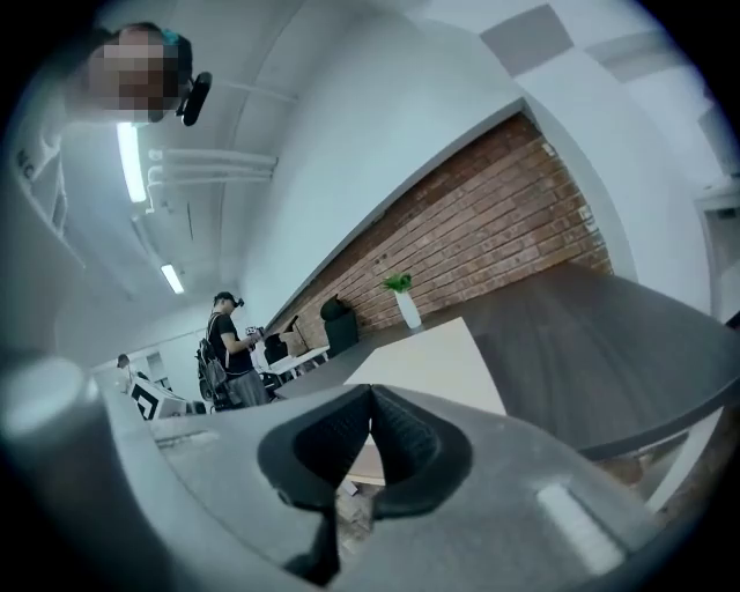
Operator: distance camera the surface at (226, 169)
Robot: About 1291 millimeters
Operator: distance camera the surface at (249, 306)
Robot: About 3739 millimeters
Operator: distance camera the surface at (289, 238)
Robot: About 1642 millimeters
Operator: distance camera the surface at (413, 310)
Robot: About 834 millimeters
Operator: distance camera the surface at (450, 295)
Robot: About 903 millimeters
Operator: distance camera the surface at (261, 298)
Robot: About 2780 millimeters
